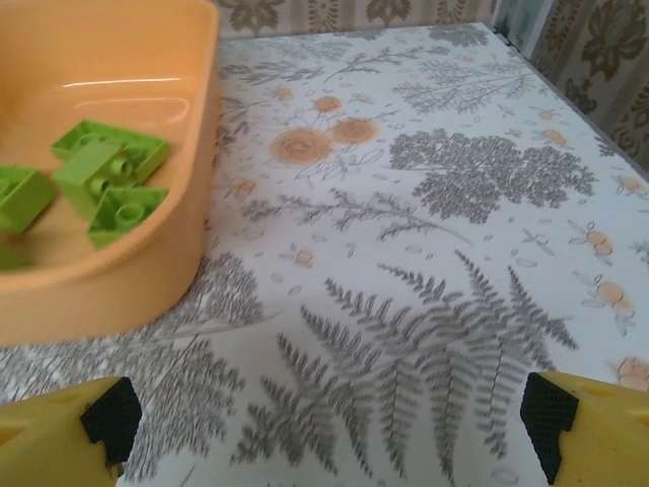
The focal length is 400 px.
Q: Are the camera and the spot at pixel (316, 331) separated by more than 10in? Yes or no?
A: no
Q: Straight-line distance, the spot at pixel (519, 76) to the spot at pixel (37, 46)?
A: approx. 37.1cm
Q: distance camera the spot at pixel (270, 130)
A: approx. 28.1cm
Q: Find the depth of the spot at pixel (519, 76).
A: approx. 33.3cm
